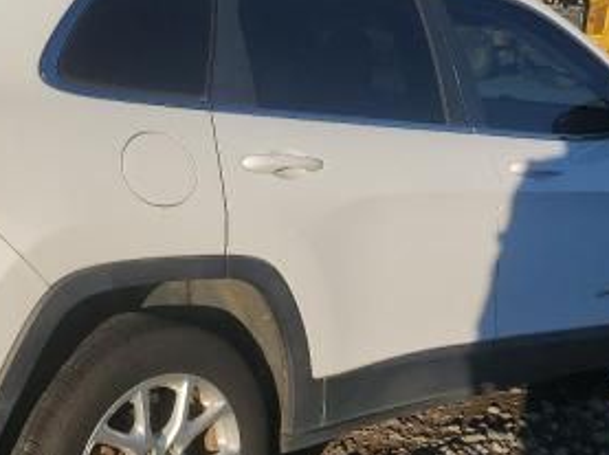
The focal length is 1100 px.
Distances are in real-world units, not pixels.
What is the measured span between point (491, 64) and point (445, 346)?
1.00 m

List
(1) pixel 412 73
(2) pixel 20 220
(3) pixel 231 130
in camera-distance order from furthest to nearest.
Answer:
(1) pixel 412 73 > (3) pixel 231 130 > (2) pixel 20 220

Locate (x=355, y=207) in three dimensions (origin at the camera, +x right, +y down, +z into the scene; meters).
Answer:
(0.14, -0.06, 3.17)

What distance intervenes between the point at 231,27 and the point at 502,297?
1339mm

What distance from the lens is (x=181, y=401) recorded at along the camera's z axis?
290 centimetres

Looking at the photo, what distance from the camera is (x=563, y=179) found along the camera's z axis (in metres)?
3.88

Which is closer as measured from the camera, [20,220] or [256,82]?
[20,220]

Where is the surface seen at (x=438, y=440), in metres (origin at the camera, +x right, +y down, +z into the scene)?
(0.51, 0.82, 4.27)

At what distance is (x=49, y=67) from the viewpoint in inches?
104

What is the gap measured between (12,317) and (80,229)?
0.86 ft

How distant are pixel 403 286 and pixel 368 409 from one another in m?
0.39

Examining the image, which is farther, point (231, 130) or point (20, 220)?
point (231, 130)

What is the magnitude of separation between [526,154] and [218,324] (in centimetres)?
133

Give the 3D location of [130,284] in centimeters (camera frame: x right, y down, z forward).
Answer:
(-43, 14, 270)

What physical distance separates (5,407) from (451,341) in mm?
1583

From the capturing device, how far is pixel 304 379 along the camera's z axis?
314cm

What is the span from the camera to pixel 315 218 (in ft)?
10.1

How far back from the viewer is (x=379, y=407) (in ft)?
11.2

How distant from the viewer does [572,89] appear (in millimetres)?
4130

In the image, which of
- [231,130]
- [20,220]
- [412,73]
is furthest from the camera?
[412,73]

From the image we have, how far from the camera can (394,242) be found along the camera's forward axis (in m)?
3.31

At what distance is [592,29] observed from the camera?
22.5 meters

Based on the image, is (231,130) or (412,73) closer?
(231,130)
